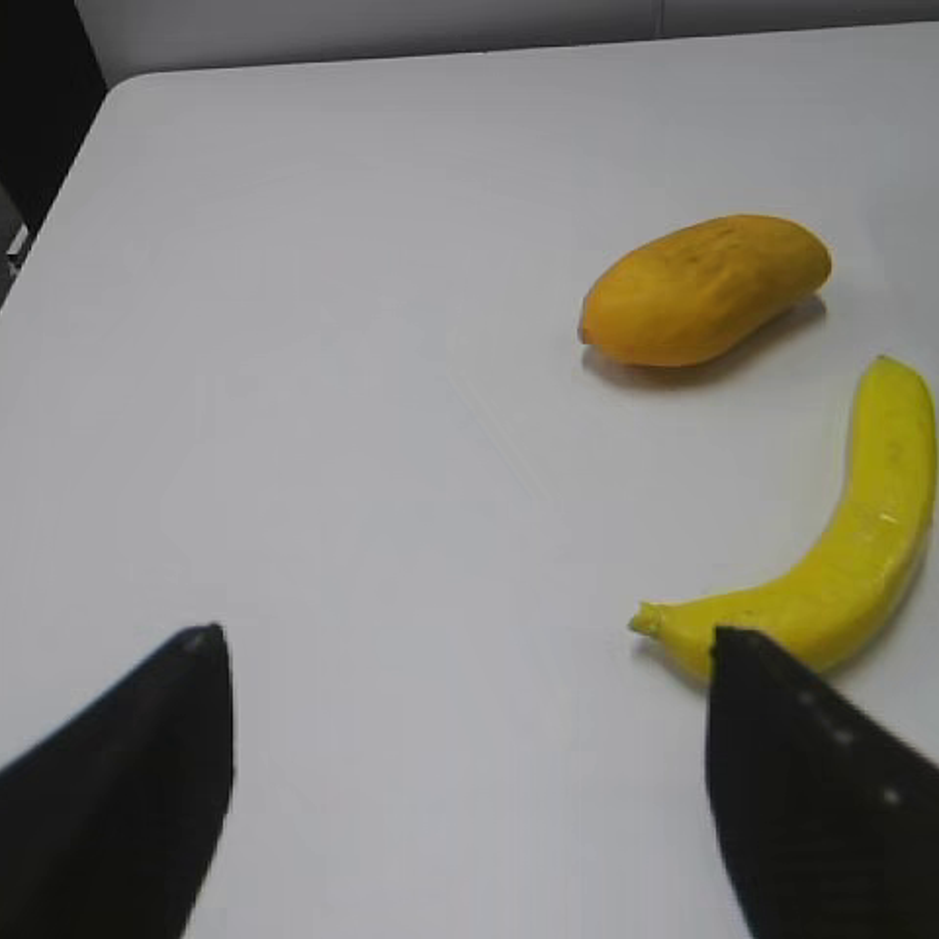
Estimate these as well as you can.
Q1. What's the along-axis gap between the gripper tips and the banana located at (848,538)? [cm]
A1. 21.1cm

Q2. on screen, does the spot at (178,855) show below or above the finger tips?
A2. below

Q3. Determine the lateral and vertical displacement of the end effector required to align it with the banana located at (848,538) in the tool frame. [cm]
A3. right by 14.1cm and down by 8.6cm

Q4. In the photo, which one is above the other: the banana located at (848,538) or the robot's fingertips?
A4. the banana located at (848,538)

